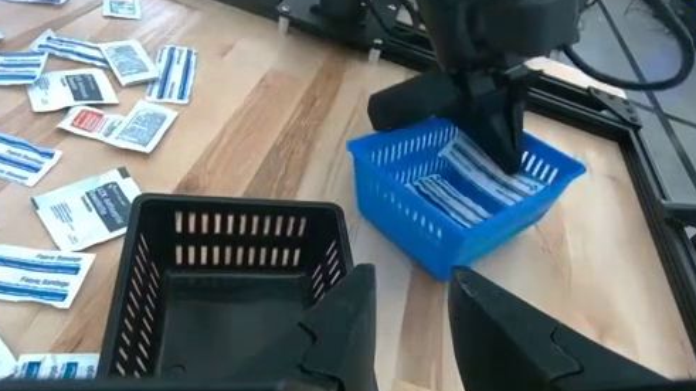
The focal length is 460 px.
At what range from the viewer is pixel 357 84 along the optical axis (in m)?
0.485

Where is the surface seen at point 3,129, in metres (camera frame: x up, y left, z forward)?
(0.046, 0.238, 0.328)

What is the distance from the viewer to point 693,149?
2.466m

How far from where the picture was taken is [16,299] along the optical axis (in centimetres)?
24.8

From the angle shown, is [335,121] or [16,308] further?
[335,121]

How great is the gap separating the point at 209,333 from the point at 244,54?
30.8 cm

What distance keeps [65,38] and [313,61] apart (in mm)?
227

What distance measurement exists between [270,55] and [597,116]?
0.381m

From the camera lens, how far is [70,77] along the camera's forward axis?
38.2cm

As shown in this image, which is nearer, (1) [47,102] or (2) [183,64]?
(1) [47,102]

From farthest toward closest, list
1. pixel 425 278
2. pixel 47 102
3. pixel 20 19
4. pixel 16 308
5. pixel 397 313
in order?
pixel 20 19, pixel 47 102, pixel 425 278, pixel 397 313, pixel 16 308

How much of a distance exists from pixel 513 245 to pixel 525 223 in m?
0.029

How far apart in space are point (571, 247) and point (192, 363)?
12.17 inches

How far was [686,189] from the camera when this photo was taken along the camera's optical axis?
2162 millimetres

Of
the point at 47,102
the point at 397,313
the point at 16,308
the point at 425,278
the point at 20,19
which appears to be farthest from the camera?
the point at 20,19

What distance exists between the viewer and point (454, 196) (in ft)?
1.258

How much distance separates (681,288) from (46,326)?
0.451m

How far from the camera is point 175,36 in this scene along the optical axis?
0.467m

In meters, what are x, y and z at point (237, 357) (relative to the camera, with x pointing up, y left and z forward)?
(-0.089, 0.060, 0.252)

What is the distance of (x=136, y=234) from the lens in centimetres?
23.1

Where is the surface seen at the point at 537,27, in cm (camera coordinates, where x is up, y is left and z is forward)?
(10.3, -11.6, 27.6)

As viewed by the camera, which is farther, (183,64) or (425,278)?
(183,64)

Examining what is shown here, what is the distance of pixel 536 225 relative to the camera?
0.391m
